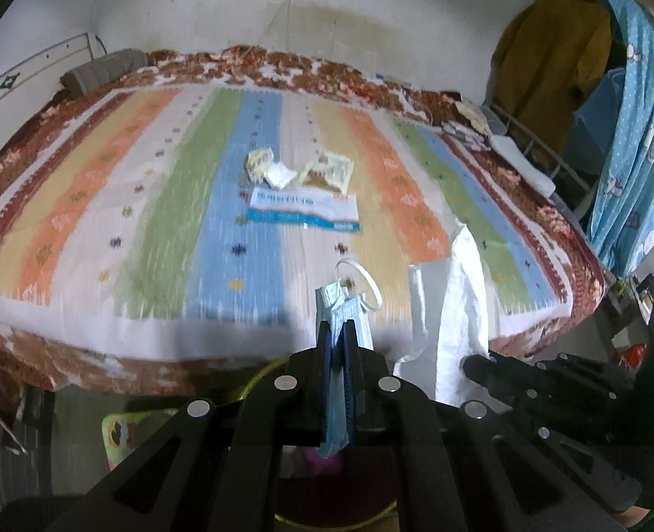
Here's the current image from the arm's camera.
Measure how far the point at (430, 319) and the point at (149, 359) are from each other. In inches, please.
Just about 11.9 in.

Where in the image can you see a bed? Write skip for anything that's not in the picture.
(106, 340)

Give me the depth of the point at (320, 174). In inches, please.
Somewhere near 18.0 in.

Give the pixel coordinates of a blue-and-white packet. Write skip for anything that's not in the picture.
(305, 206)

